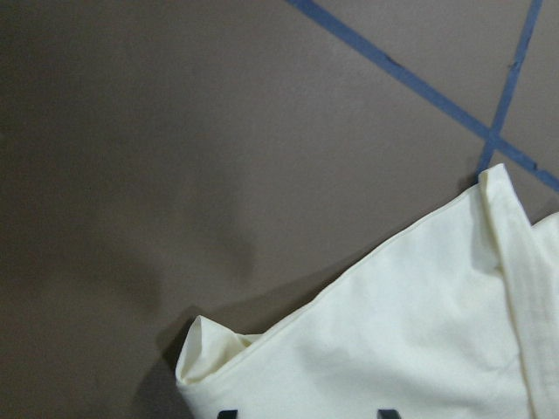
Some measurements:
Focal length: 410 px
Determine whether the spot at column 276, row 330 or the spot at column 439, row 164 is closer to the camera.
(A) the spot at column 439, row 164 (B) the spot at column 276, row 330
B
Determine whether the spot at column 37, row 100 or the spot at column 468, row 350 is closer to the camera.
(A) the spot at column 37, row 100 (B) the spot at column 468, row 350
A
Determine whether the spot at column 378, row 15 or the spot at column 153, row 148 is closer to the camera.
(A) the spot at column 153, row 148 (B) the spot at column 378, row 15
A
